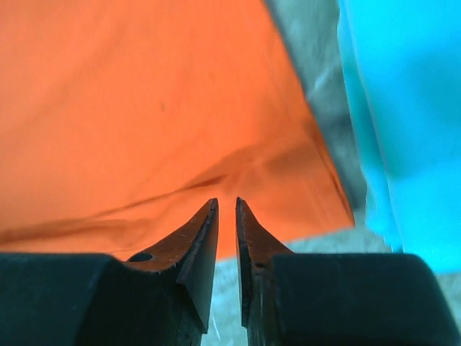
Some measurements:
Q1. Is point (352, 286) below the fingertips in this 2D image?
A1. Yes.

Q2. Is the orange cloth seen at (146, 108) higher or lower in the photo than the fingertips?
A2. Higher.

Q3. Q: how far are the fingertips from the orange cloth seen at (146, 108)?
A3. 10 cm.

